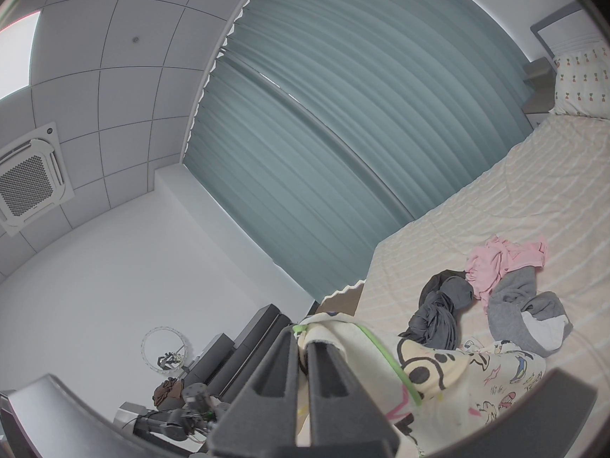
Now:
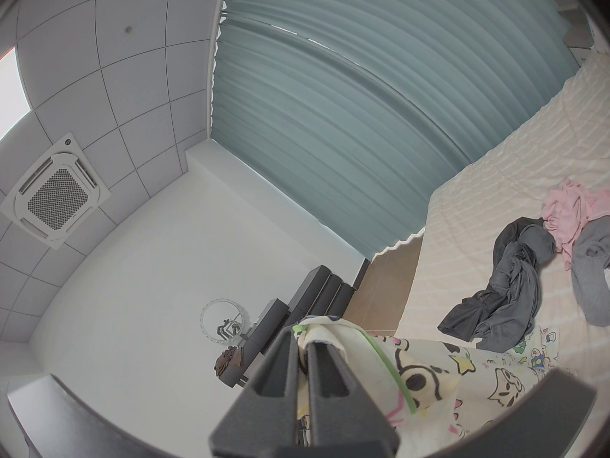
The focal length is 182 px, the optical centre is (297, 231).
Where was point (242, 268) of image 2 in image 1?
[191, 298]
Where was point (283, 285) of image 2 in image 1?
[230, 320]
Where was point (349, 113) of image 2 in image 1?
[311, 166]
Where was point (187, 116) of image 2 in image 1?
[165, 137]
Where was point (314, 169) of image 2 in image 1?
[274, 211]
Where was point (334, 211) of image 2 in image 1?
[288, 253]
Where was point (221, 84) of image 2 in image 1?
[203, 115]
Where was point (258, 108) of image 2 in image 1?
[232, 146]
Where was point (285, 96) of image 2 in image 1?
[258, 140]
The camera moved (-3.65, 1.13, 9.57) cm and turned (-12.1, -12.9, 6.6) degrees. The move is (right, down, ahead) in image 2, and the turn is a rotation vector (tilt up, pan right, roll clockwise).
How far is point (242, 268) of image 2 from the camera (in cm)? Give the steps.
In image 1: (191, 298)
Lens distortion: too large to triangulate
Depth by eye: about 216.8 cm
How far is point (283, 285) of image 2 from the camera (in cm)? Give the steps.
In image 1: (230, 320)
Lens distortion: too large to triangulate
Depth by eye: about 224.3 cm
